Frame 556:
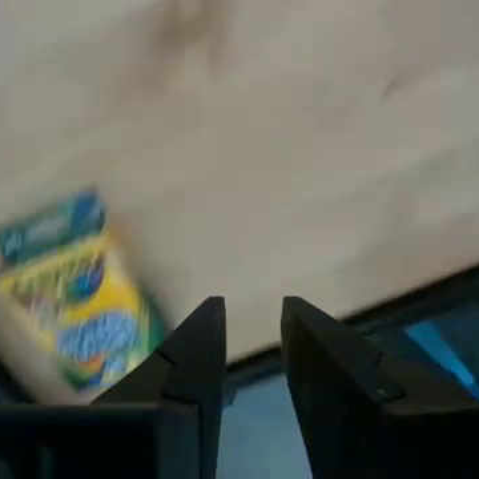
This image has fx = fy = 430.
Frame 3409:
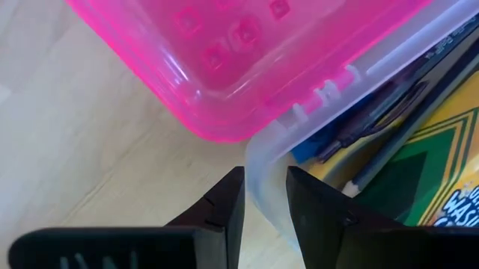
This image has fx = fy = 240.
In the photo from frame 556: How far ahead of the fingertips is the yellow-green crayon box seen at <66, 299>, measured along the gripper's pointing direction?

The yellow-green crayon box seen at <66, 299> is 5.1 inches ahead.

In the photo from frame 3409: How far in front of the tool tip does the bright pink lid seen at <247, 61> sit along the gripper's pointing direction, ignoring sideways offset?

0.5 inches more.

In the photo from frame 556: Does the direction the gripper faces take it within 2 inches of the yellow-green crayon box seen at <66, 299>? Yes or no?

No.

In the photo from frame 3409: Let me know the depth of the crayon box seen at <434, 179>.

Roughly 3.8 inches from the viewpoint.

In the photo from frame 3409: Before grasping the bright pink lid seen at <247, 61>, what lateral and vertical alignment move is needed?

0.3 inches to the left and 2.0 inches up.

